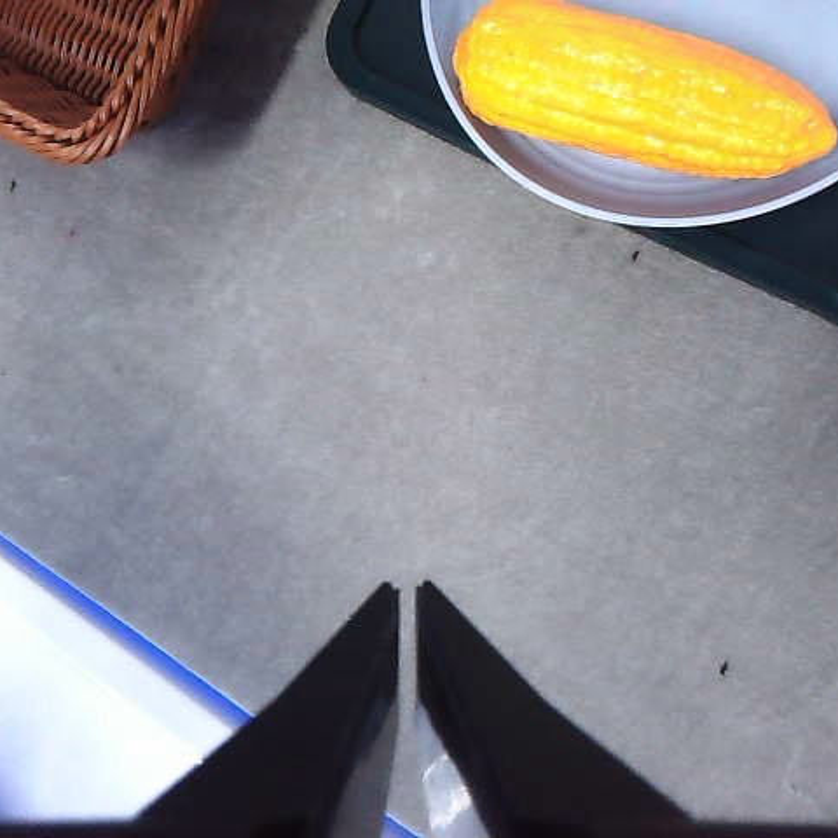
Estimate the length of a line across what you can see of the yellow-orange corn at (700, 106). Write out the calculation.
Actual size ≈ 13.7 cm
Edge pixels: (458, 46), (834, 140)
Size in the image = √((834 − 458)² + (140 − 46)²) = 388 px
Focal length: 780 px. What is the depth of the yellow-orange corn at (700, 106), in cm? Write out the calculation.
Distance = focal length × actual size ÷ size in the image = 780 × 13.7 ÷ 388 = 27.5 cm
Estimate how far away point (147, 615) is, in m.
0.37
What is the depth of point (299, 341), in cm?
35.3
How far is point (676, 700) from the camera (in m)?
0.31
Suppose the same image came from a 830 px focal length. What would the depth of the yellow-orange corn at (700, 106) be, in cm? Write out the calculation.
Distance = focal length × actual size ÷ size in the image = 830 × 13.7 ÷ 388 = 29.3 cm
